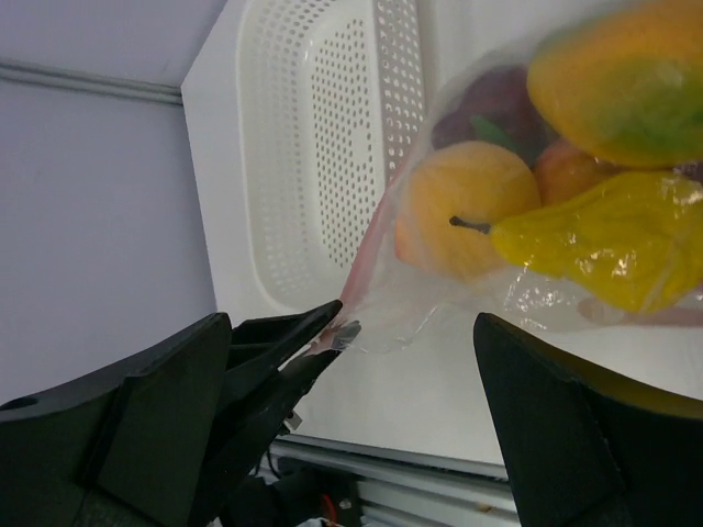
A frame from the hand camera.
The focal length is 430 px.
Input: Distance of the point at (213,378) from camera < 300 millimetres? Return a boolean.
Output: True
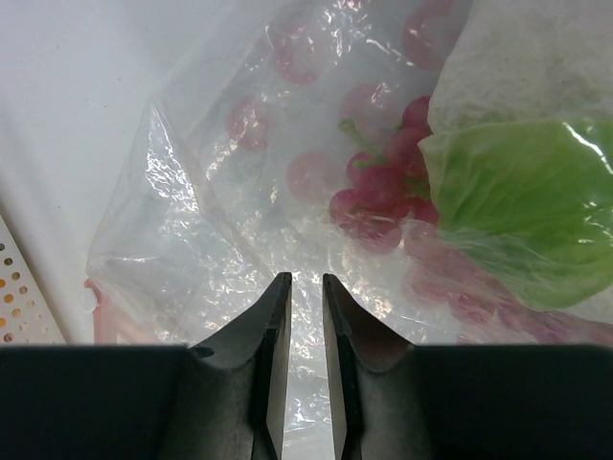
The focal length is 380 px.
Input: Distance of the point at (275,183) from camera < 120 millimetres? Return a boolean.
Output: False
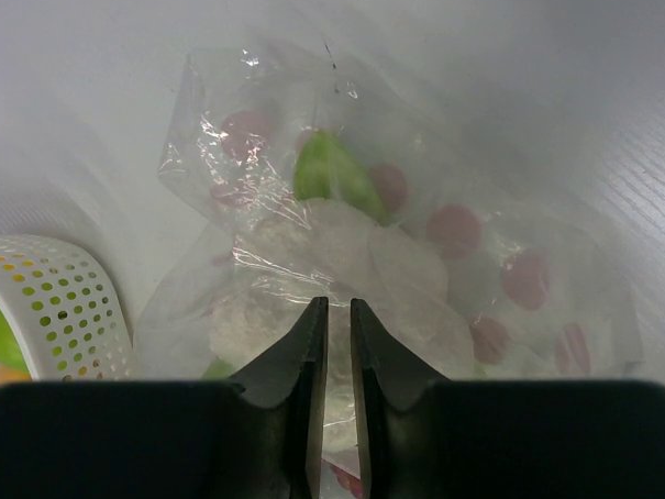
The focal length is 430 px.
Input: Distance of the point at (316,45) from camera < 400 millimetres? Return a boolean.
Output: True
